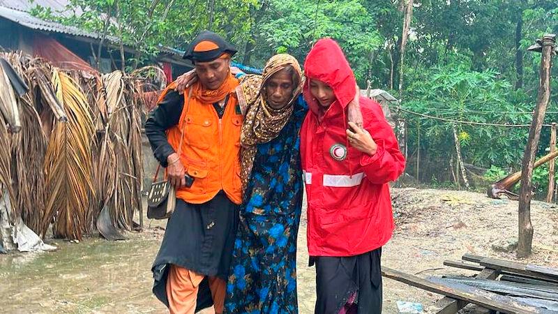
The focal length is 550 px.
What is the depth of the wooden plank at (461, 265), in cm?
476.0
